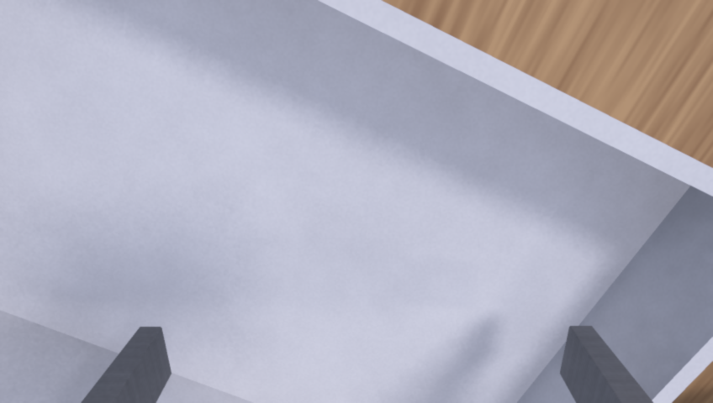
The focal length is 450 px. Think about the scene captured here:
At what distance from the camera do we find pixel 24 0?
0.110 metres

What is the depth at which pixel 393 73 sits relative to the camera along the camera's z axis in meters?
0.114

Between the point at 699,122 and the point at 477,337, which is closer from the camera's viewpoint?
the point at 699,122

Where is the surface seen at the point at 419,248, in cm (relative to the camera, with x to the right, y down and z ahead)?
(1.8, 1.4, 13.2)

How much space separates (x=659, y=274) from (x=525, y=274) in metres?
0.033

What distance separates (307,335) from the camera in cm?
14.5

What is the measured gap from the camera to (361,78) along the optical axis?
0.375 feet

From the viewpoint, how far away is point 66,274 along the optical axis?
0.139 m

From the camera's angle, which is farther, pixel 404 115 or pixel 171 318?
pixel 171 318

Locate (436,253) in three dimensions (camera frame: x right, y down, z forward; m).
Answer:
(0.023, 0.015, 0.132)

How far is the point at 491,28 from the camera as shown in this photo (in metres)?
0.112

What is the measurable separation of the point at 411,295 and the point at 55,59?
11.5cm

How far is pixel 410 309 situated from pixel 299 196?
49 mm

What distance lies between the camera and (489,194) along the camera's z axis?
0.410 feet

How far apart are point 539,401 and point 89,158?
152 mm

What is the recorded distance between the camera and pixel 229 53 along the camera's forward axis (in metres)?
0.113
